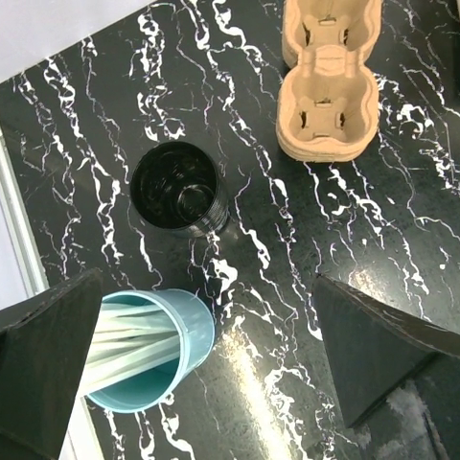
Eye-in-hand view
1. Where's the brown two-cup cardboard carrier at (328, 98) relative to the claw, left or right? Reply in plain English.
Relative to my fingers, the brown two-cup cardboard carrier at (328, 98) is on my right.
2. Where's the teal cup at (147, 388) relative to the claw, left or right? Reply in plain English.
Relative to my fingers, the teal cup at (147, 388) is on my left.
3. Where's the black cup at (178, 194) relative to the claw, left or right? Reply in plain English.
Relative to my fingers, the black cup at (178, 194) is on my left.
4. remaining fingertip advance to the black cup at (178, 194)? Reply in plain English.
The axial distance from the jaws to the black cup at (178, 194) is 23.9 cm.
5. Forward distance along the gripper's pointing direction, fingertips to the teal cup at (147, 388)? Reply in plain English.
The approach-axis offset between the TCP and the teal cup at (147, 388) is 4.1 cm.
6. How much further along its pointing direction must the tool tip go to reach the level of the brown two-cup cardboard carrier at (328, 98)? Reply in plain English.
Ignoring sideways offset, the brown two-cup cardboard carrier at (328, 98) is ahead of the fingertips along the gripper's pointing direction by 33.3 cm.
